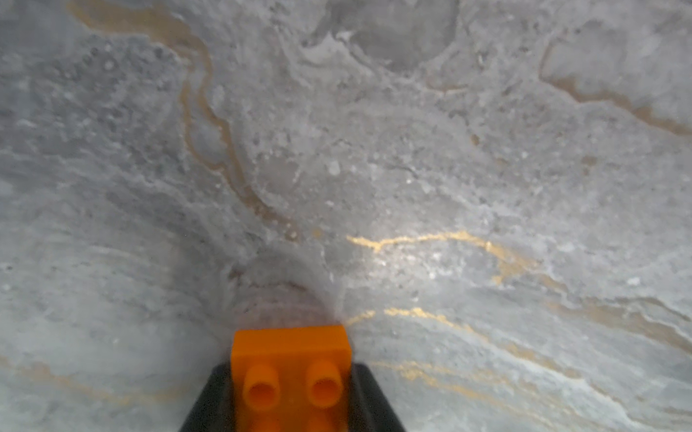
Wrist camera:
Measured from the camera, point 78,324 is 82 millimeters away.
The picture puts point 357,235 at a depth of 93 millimeters.
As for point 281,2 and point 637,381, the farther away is point 637,381.
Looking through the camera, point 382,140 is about 86 millimeters away.
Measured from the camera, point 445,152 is 91 millimeters away.
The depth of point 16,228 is 71 millimeters.
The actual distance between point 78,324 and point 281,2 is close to 96 millimeters.
